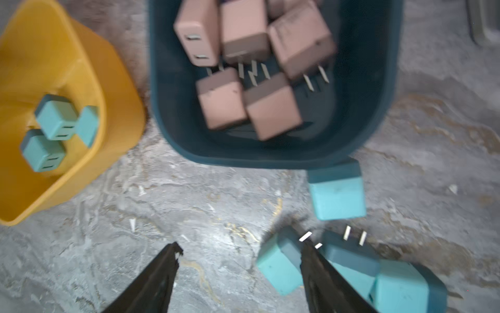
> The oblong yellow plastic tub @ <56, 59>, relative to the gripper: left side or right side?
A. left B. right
A.
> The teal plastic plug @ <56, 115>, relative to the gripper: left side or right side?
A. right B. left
B.
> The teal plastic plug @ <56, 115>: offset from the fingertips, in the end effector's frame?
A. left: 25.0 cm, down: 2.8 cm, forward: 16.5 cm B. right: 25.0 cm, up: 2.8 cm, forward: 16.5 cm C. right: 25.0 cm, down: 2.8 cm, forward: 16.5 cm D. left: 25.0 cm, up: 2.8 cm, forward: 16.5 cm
D.
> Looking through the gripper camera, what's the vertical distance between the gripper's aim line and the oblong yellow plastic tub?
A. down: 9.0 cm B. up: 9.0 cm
B.
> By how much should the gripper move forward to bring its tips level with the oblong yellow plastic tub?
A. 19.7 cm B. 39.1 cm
A.
